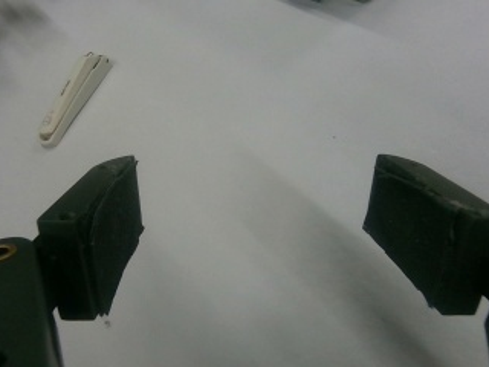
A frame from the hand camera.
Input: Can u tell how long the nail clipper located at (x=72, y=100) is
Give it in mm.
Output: approx. 71 millimetres
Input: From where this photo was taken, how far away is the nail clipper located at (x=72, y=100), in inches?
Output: approx. 8.4 inches
